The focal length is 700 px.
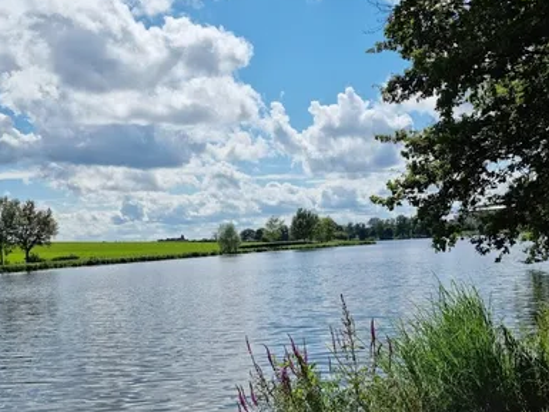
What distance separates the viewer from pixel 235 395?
675 inches

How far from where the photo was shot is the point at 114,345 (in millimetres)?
27452

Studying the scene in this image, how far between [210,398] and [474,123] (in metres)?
9.56

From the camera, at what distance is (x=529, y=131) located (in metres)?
17.5

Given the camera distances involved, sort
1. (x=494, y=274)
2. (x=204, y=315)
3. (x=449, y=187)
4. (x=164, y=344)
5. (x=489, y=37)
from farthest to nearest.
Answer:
1. (x=494, y=274)
2. (x=204, y=315)
3. (x=164, y=344)
4. (x=449, y=187)
5. (x=489, y=37)

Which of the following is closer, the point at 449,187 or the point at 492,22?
the point at 492,22

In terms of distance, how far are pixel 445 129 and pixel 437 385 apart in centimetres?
959

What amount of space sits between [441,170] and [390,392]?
1075 cm

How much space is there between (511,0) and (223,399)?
38.8 feet

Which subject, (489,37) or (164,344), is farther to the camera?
(164,344)

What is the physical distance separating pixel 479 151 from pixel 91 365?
14068 millimetres

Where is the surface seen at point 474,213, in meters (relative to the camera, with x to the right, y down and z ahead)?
(5.66, 0.20, 19.93)

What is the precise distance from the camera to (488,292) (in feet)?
114

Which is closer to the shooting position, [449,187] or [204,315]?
[449,187]

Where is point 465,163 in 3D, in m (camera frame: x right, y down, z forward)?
(5.17, -1.16, 19.01)

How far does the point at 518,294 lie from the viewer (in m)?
33.4

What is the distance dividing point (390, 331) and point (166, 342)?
915 cm

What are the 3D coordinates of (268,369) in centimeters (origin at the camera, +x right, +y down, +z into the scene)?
(-16, 464, 1989)

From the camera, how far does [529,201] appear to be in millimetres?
18531

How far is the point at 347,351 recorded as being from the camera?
10.2 meters

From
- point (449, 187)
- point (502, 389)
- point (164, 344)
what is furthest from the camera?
point (164, 344)

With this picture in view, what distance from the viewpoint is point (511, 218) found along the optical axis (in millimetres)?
19361

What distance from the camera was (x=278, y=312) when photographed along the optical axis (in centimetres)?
3529
